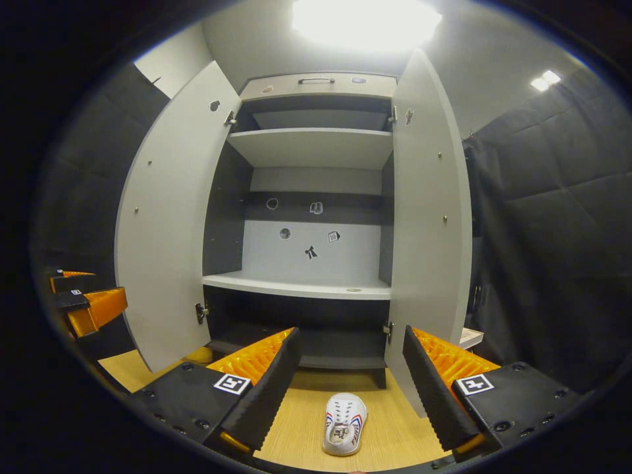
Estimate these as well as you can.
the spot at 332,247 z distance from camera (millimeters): 718
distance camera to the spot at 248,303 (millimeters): 695
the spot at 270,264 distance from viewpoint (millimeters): 733
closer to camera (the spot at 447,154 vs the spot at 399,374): spot at 447,154
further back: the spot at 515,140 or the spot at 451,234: spot at 515,140
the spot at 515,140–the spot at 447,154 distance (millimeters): 941
